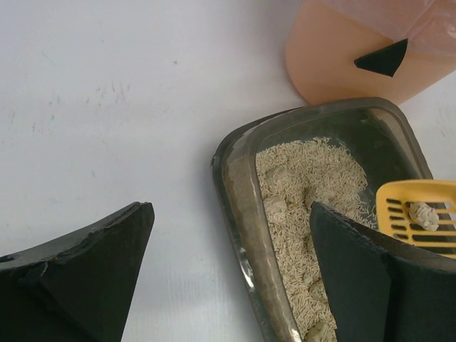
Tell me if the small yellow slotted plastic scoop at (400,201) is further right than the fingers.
yes
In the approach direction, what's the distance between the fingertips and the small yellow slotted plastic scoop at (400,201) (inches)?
Roughly 2.8 inches.
